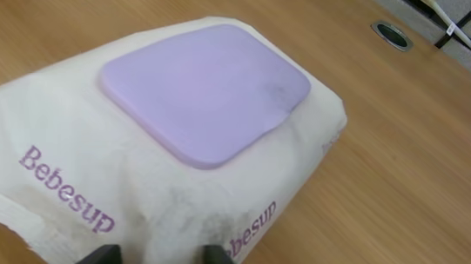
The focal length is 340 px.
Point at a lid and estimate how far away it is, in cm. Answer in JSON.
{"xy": [205, 92], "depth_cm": 15.1}
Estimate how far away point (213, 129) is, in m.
0.139
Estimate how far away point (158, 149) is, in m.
0.122
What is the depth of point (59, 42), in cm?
24.8
